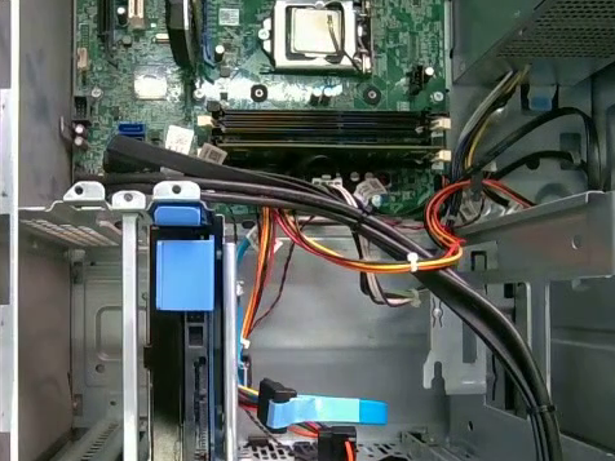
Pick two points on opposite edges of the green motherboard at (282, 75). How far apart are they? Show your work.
True size ≈ 24.2 cm
Edges: (75, 75), (443, 75)
Size in pixels = 443 - 75 = 368 px
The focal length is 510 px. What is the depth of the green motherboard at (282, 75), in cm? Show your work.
Distance from the camera = focal length · true size / size in pixels = 510 · 24.2 / 368 = 33.5 cm
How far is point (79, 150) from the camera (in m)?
0.326
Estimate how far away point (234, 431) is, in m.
0.200
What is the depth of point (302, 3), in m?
0.328
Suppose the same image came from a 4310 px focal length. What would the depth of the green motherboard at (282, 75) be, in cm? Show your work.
Distance from the camera = focal length · true size / size in pixels = 4310 · 24.2 / 368 = 283.4 cm
